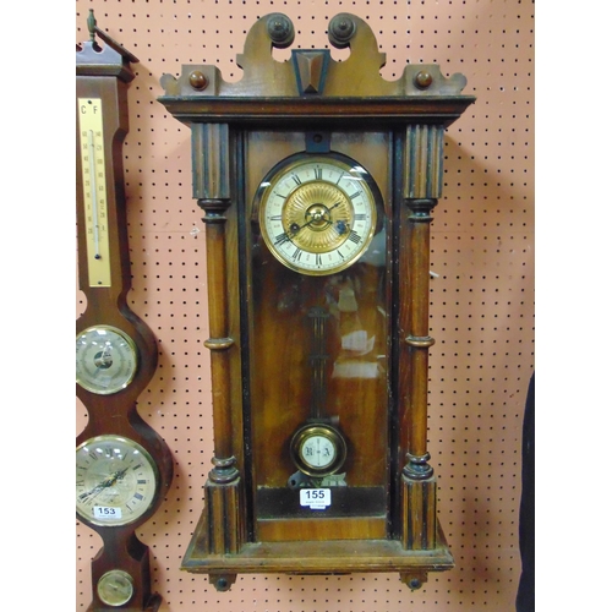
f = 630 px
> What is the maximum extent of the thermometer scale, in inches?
Approx. 9.9 inches
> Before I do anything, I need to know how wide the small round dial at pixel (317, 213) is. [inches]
Approx. 5.8 inches
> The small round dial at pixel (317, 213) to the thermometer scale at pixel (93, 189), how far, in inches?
Approx. 12.5 inches
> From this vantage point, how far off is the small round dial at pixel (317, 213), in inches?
Approx. 30.1 inches
